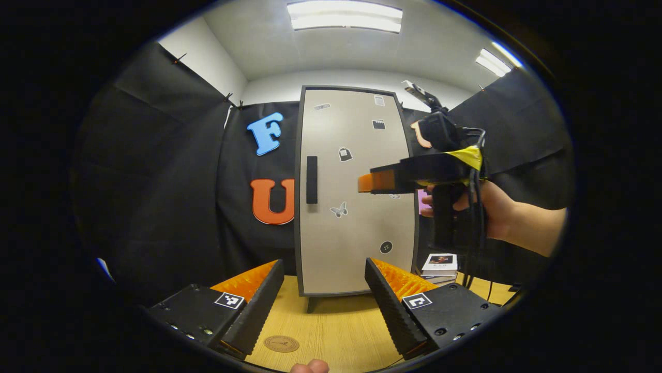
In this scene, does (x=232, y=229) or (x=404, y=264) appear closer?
(x=404, y=264)

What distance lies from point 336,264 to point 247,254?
27.54 inches

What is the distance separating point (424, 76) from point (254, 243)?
10.116 ft

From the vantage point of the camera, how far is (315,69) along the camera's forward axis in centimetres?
177.5

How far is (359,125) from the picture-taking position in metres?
0.505

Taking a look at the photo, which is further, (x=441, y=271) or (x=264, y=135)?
(x=264, y=135)

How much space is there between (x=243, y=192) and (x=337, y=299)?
0.819m

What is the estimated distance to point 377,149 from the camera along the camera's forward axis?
0.489 metres

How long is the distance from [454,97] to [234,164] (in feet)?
9.760

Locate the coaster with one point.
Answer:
(281, 344)

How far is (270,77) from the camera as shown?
1.743m

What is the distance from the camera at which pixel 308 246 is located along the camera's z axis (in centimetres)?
42.7

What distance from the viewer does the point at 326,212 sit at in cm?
44.7

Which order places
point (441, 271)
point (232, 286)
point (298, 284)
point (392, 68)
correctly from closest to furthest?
point (232, 286)
point (298, 284)
point (441, 271)
point (392, 68)

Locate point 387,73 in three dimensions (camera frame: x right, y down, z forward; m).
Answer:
(0.807, -1.808, 1.717)

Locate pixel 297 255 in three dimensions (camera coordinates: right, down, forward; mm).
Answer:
(-90, 218, 421)

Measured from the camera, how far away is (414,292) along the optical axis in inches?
2.96

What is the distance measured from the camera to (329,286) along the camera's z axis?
0.409 metres
